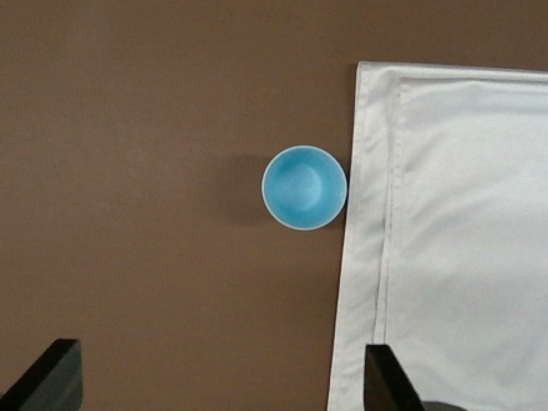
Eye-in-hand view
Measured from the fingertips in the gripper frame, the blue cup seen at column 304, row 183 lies 2.5 inches right, 1.2 inches up and 13.7 inches forward.
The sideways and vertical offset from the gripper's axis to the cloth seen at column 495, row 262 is 10.6 inches right and 2.1 inches down.
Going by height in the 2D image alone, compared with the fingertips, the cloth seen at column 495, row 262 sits higher.
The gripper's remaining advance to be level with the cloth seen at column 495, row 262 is 13.7 inches.
